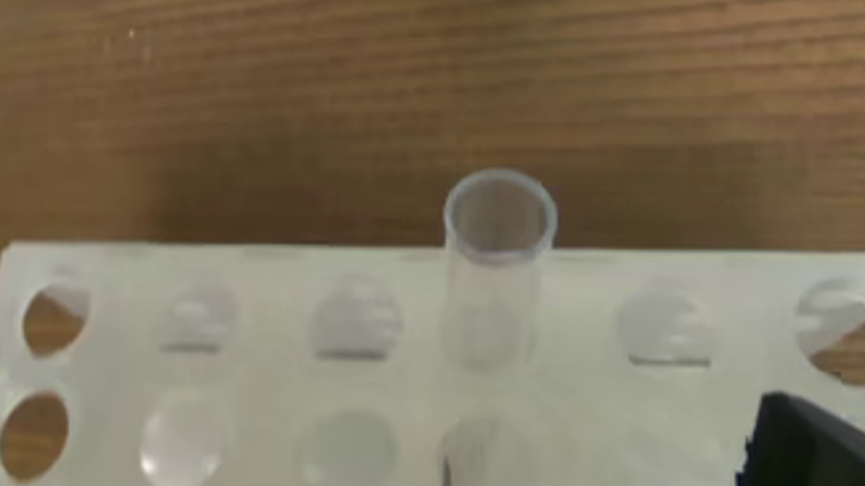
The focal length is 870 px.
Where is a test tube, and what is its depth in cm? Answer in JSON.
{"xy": [500, 208], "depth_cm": 17.2}
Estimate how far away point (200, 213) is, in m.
0.283
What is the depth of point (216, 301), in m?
0.173
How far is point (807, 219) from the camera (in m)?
0.252
